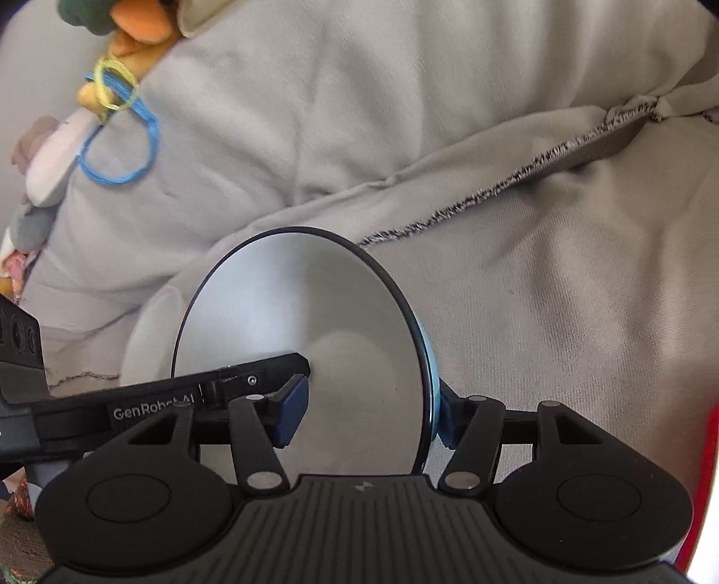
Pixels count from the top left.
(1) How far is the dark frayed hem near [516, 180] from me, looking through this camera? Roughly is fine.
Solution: 0.23 m.
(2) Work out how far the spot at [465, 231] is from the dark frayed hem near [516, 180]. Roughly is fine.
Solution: 0.06 m.
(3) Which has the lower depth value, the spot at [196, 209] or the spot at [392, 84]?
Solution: The spot at [392, 84].
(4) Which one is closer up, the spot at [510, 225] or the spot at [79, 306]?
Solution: The spot at [510, 225].
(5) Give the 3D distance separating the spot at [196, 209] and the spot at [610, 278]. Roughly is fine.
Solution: 0.45 m.
